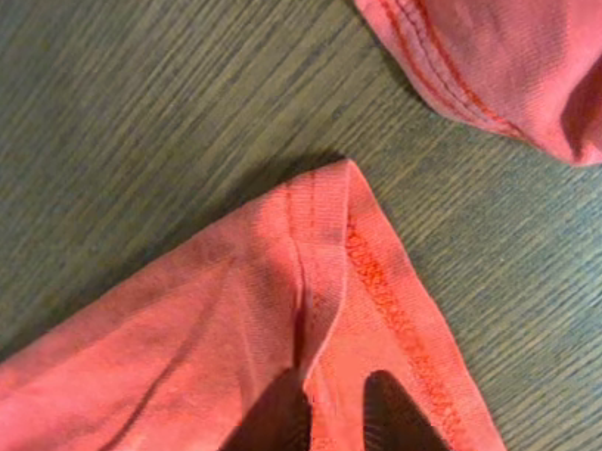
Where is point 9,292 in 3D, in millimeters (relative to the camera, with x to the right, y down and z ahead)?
(-91, 21, 155)

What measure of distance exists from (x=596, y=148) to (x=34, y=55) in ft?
0.470

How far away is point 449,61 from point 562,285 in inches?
2.47

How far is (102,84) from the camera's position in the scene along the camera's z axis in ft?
0.435

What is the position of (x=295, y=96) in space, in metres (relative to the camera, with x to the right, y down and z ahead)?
(-0.001, -0.033, 0.121)

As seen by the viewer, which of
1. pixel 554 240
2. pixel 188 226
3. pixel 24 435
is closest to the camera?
pixel 554 240

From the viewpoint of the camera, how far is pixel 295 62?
4.69 inches

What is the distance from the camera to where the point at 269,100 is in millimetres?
123

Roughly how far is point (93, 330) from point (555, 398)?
132 mm

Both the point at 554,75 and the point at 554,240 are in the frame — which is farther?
the point at 554,240

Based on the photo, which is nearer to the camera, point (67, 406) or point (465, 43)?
point (465, 43)

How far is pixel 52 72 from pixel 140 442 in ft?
0.367

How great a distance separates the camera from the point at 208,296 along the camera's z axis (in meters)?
0.134

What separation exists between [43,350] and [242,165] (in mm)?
88

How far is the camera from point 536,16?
84mm

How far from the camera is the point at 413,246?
0.122m

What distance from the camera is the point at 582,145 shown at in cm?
9.4

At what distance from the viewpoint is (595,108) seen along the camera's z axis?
0.090 meters

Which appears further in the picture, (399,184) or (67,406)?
(67,406)

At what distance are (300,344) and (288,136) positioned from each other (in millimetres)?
55

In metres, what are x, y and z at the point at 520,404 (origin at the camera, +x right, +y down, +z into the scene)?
(0.059, 0.048, 0.125)

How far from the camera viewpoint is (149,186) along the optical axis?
0.136 metres

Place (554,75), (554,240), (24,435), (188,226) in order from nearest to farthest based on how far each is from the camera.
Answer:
1. (554,75)
2. (554,240)
3. (188,226)
4. (24,435)
